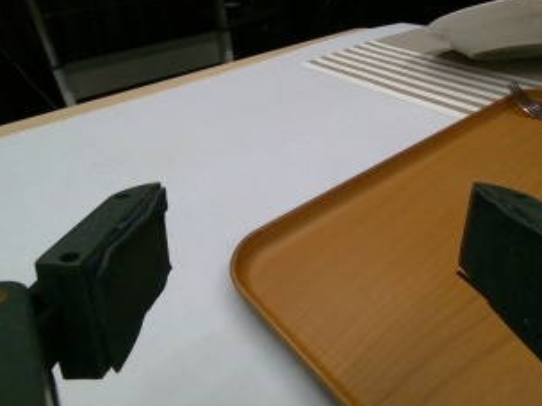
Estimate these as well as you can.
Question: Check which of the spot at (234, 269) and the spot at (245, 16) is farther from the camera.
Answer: The spot at (245, 16)

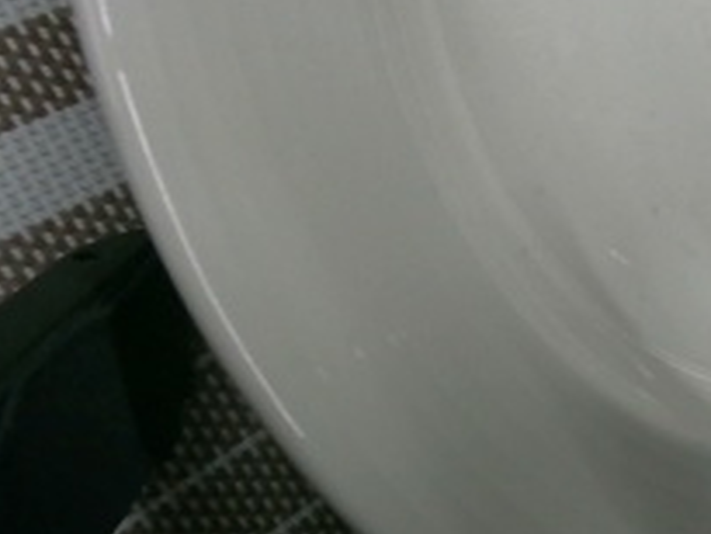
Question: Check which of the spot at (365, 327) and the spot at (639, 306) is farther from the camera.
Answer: The spot at (639, 306)

